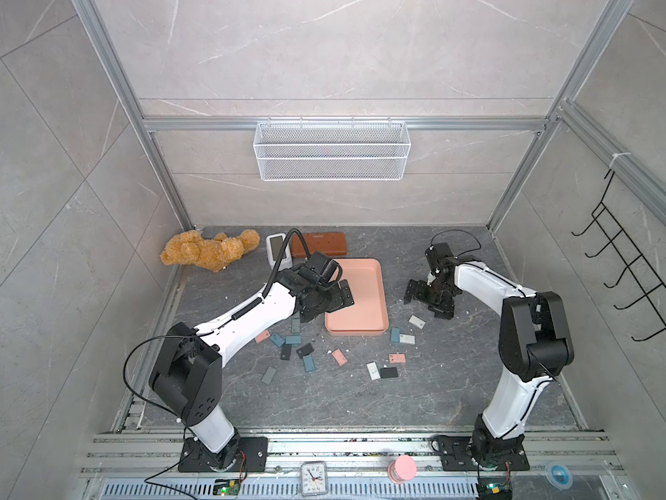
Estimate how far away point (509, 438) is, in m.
0.64
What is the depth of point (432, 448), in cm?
75.7
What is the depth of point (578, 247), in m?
0.86
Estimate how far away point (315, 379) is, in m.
0.87
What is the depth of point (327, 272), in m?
0.69
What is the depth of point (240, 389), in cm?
85.5
